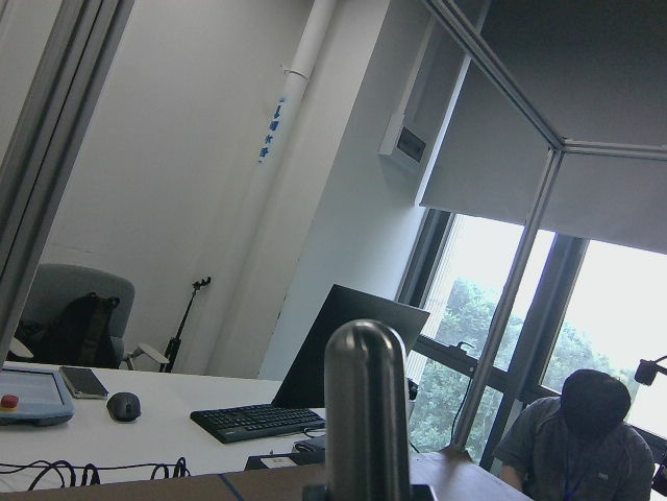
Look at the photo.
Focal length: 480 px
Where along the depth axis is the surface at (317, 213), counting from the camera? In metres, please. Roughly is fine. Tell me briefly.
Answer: Estimated at 2.5 meters.
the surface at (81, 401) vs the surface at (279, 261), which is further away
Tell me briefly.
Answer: The surface at (279, 261) is deeper.
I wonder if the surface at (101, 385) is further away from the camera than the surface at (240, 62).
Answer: no
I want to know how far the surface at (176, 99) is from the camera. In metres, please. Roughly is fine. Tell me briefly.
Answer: Approximately 2.6 meters.
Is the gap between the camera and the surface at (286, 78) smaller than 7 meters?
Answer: yes
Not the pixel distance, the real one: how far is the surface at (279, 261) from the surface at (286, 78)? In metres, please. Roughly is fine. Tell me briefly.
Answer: 1.1 meters or so.
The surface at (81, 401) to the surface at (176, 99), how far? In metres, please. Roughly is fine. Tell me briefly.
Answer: About 1.9 meters, straight-line.
